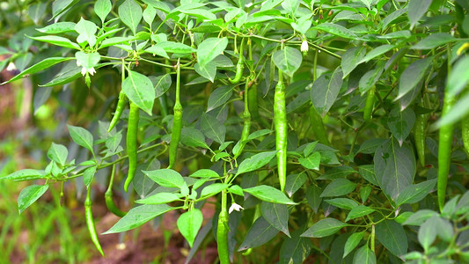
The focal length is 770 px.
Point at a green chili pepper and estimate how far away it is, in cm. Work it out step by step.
Pixel: (281, 129)
Edge pixels: (279, 69), (282, 191)
Size in pixels = √((282 - 279)² + (191 - 69)²) = 122 px
Physical size ≈ 11.3 cm
Depth = focal length · physical size / size in pixels = 770 · 11.3 / 122 = 71.3 cm
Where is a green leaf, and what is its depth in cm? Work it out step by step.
Pixel: (138, 217)
Edge pixels: (103, 233), (167, 205)
Size in pixels = √((167 - 103)² + (233 - 205)²) = 70 px
Physical size ≈ 6.0 cm
Depth = focal length · physical size / size in pixels = 770 · 6.0 / 70 = 66.0 cm
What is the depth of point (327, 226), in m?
0.72
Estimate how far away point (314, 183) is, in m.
0.80
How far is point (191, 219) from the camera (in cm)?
61.8
